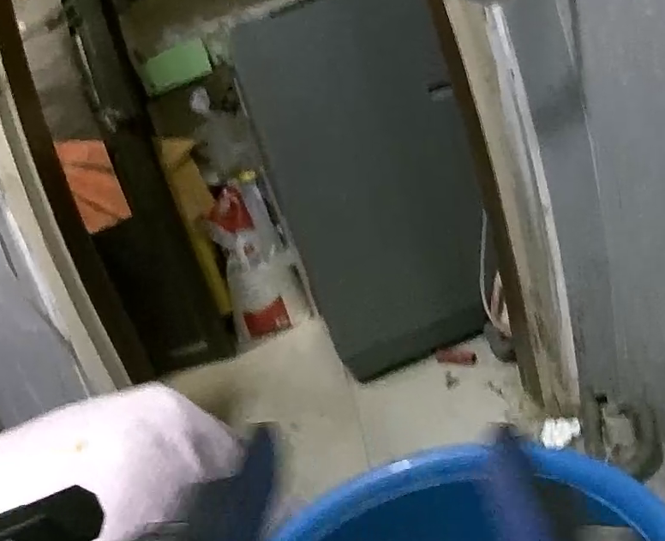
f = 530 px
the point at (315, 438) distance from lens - 113.4 cm
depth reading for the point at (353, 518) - 31.9 cm
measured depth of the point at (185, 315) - 161.5 cm
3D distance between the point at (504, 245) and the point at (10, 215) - 78.7 cm
